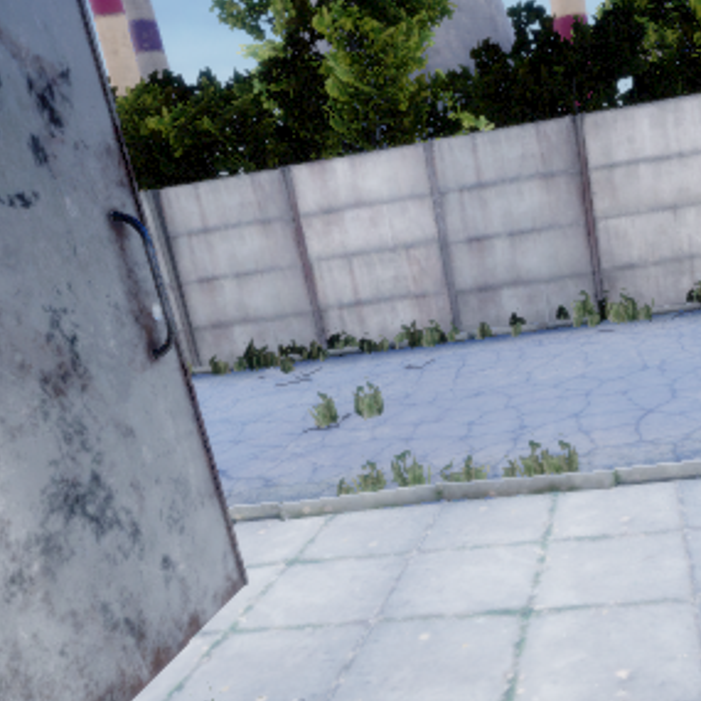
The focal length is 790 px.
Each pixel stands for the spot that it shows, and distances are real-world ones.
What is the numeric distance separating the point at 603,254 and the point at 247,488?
361 inches

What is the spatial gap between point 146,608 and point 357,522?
443 cm

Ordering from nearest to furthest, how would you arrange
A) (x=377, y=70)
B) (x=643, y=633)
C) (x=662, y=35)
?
(x=643, y=633) → (x=377, y=70) → (x=662, y=35)

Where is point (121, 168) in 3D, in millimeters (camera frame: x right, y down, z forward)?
(-650, -524, 2671)

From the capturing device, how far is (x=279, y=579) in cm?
589

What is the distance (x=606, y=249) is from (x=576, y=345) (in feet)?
9.45

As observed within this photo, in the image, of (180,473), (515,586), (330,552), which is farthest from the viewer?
(330,552)

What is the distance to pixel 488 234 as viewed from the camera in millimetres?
15473

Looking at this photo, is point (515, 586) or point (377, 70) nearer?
point (515, 586)

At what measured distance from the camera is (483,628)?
4437 mm

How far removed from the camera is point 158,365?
8.71ft

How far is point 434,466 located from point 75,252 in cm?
582

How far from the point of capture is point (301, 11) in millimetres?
17616

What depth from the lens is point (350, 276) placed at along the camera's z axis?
16641 mm

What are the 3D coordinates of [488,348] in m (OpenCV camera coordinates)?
(2.53, -0.02, 14.16)

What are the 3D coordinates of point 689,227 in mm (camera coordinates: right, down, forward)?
(6305, -2299, 14051)

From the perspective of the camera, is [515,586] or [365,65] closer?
[515,586]

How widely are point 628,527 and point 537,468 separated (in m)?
1.42

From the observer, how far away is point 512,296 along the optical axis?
50.9 feet

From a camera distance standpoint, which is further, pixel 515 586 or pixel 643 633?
pixel 515 586

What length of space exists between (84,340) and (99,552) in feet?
1.89

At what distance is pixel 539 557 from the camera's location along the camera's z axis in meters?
5.20

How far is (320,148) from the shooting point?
19999 mm
